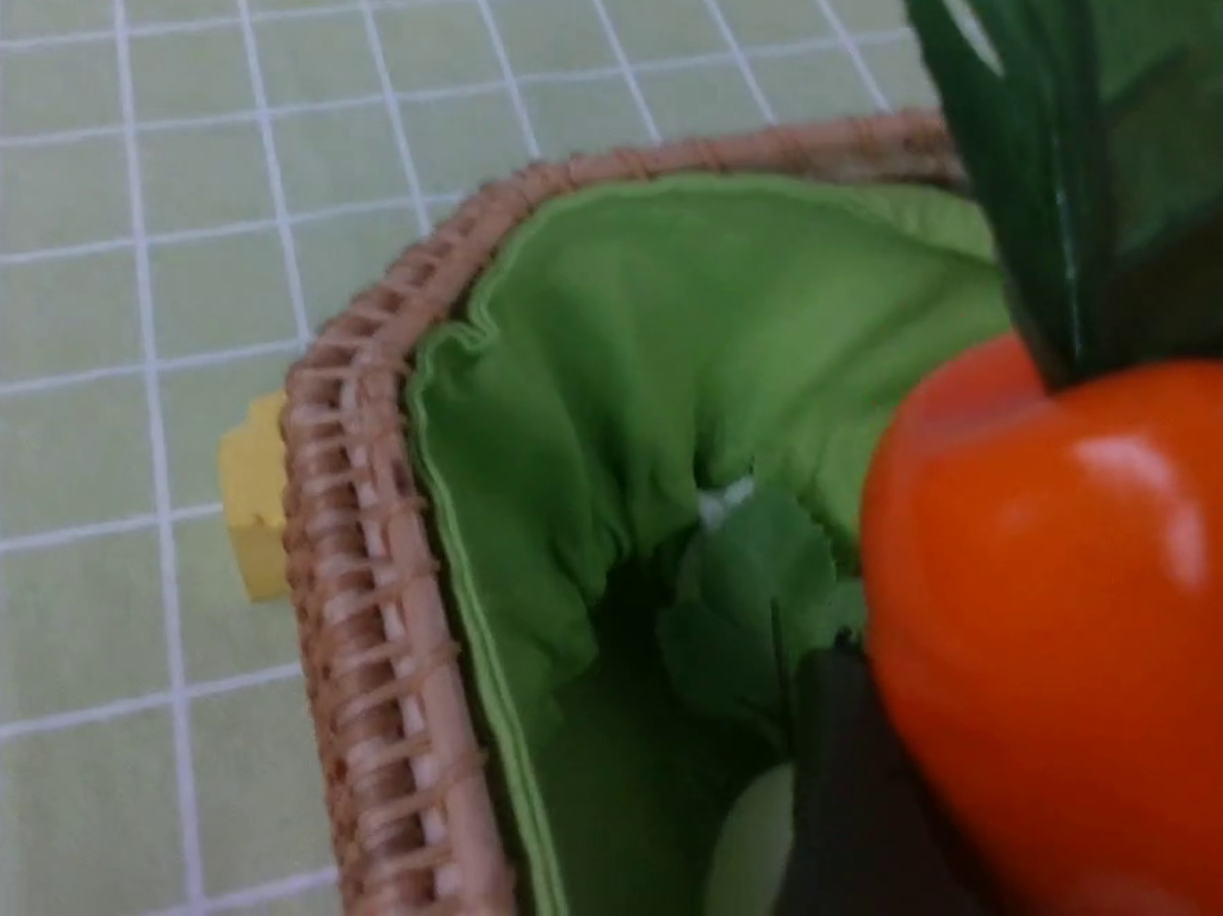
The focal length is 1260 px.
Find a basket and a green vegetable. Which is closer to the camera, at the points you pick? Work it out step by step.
Basket: at (426, 862), depth: about 14.3 cm
Green vegetable: at (765, 605), depth: about 24.8 cm
Depths: 14.3 < 24.8
Closer: basket
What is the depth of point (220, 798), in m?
0.278
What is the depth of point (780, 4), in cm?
50.1
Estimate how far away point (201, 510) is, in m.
0.329
